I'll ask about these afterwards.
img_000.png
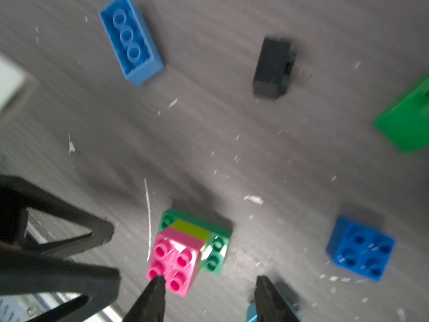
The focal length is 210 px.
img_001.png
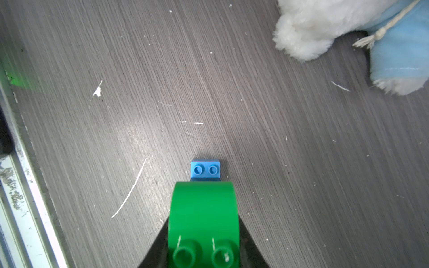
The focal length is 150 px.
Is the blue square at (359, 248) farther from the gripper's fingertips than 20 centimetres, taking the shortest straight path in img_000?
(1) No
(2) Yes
(1) No
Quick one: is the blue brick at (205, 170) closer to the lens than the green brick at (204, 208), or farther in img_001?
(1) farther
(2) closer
(1) farther
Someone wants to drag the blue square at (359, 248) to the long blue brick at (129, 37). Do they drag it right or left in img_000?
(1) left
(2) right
(1) left
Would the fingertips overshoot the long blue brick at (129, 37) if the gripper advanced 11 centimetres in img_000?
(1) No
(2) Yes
(1) No
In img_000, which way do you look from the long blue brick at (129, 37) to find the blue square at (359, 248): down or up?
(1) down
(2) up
(1) down
